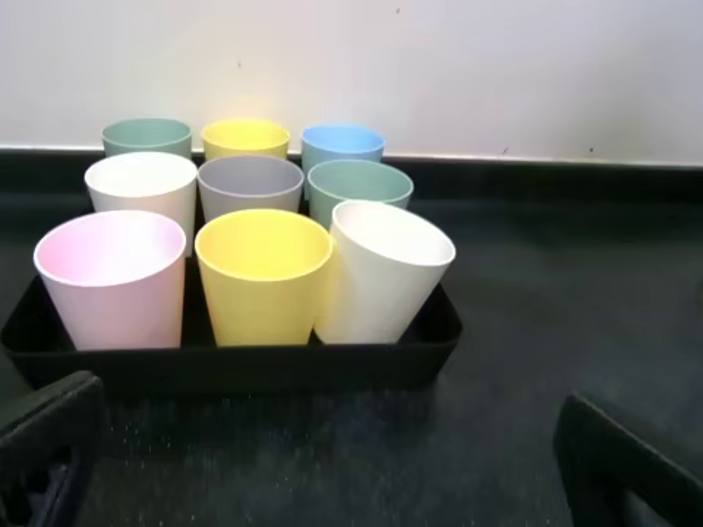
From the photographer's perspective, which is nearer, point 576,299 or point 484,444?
point 484,444

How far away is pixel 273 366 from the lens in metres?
0.26

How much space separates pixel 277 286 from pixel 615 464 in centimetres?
18.0

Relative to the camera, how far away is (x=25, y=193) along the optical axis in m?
0.45

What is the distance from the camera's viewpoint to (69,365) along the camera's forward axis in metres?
0.24

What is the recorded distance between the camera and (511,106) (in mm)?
496

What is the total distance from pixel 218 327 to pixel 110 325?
0.06 meters

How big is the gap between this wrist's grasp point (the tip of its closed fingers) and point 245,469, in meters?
0.16

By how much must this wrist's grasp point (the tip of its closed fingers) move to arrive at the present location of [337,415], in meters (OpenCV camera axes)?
(0.001, 0.051, 0.177)

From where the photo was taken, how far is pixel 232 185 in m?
0.36

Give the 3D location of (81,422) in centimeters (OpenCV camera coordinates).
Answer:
(-5.1, 3.0, 8.5)

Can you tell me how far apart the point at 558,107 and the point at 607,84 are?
5.1 cm

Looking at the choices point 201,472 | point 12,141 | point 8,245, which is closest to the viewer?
point 201,472

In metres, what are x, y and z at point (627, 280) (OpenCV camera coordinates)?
(0.241, 0.015, 0.440)

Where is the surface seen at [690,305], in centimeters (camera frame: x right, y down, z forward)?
(28.0, 3.5, 42.0)

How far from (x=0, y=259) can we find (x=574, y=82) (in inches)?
21.85

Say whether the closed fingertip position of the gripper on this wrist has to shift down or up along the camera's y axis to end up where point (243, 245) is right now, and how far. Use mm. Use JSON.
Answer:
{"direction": "up", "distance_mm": 47}

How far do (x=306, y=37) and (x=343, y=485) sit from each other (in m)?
0.36

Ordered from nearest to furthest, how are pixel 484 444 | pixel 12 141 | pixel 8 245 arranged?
pixel 484 444, pixel 8 245, pixel 12 141

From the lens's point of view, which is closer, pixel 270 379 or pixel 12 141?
pixel 270 379

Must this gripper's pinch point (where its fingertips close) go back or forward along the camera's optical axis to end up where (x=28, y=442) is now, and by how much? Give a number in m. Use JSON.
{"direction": "back", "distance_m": 0.028}

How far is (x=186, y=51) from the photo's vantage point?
0.40 meters

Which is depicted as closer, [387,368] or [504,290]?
[387,368]

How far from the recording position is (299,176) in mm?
346

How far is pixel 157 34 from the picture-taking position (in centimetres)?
39.0

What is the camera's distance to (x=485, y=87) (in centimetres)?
47.9

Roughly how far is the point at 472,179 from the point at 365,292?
30.1 centimetres
